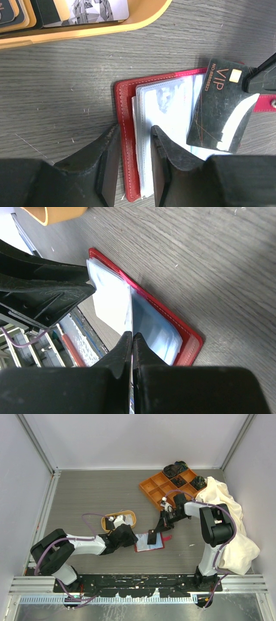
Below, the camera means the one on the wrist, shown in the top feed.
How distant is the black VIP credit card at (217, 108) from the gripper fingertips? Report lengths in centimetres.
Approximately 8.5 centimetres.

